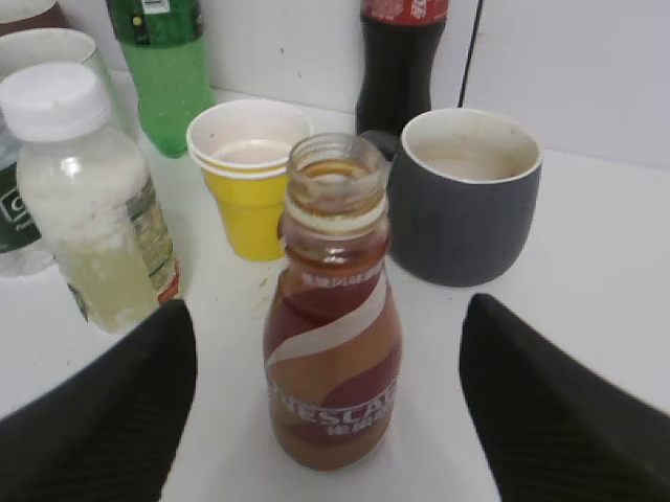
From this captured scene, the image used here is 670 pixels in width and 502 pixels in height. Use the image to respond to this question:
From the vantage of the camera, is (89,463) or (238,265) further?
(238,265)

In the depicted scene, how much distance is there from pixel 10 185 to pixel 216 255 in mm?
116

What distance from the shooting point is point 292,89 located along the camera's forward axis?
46.1 cm

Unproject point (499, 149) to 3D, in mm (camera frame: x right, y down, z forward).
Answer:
(97, -50, 309)

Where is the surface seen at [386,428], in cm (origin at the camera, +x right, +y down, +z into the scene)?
(2.2, 8.6, 22.6)

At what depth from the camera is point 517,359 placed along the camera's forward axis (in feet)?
0.301

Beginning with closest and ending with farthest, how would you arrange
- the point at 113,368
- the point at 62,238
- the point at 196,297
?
1. the point at 113,368
2. the point at 62,238
3. the point at 196,297

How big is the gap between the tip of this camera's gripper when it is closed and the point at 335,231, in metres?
0.035

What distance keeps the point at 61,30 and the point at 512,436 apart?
1.312 feet

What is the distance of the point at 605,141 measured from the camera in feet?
1.321

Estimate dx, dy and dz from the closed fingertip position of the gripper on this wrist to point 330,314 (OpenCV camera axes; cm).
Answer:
(-0.1, 0.1, 4.4)

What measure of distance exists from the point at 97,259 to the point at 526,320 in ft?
0.749

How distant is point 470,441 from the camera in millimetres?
244

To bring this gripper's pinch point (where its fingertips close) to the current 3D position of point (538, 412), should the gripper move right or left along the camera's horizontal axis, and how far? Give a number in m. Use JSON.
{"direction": "right", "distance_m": 0.034}

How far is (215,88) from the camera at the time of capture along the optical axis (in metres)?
0.489

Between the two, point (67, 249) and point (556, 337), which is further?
point (556, 337)

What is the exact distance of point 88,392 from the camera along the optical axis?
81 millimetres

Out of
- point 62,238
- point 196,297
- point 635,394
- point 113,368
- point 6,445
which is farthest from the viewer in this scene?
point 196,297

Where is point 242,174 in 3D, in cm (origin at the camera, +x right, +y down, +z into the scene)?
(-4.9, -3.0, 26.6)

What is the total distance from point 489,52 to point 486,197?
17.7 cm

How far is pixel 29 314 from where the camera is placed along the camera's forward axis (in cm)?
29.1

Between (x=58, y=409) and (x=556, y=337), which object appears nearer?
(x=58, y=409)

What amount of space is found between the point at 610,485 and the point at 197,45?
13.99 inches

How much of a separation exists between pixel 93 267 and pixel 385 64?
0.228m

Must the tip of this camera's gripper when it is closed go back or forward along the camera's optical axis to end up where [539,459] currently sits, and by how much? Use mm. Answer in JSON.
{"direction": "back", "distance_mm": 37}

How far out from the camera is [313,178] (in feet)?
0.485

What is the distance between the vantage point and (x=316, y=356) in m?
0.174
